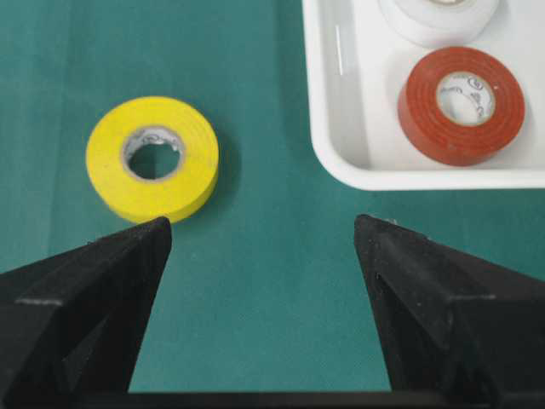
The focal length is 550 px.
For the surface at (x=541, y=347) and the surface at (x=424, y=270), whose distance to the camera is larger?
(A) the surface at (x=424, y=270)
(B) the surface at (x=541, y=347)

A

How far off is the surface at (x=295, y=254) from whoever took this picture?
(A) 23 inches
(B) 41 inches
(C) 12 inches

C

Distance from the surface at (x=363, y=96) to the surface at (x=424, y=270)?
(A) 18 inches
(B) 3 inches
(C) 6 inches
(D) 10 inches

D

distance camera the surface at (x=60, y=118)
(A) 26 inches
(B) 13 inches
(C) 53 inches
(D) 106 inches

B

